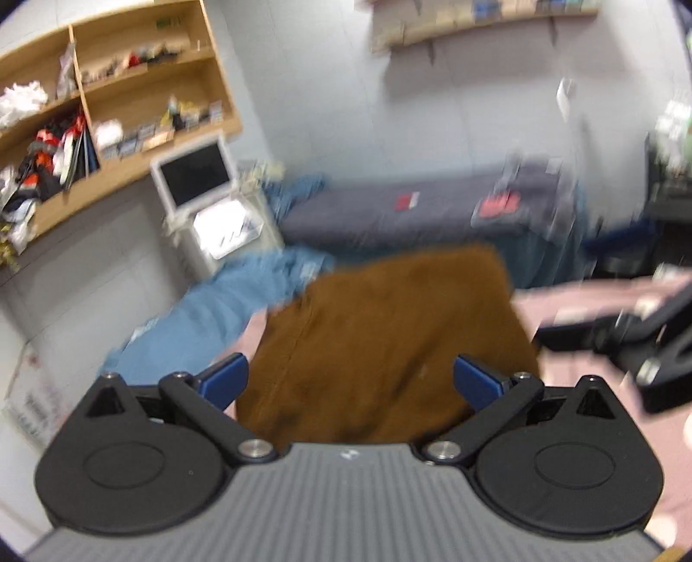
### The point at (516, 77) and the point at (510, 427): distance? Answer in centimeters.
approx 166.8 cm

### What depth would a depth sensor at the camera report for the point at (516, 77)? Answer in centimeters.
It's about 116.6 cm away.

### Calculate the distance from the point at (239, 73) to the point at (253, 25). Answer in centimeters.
Around 45.5 cm, point to point.

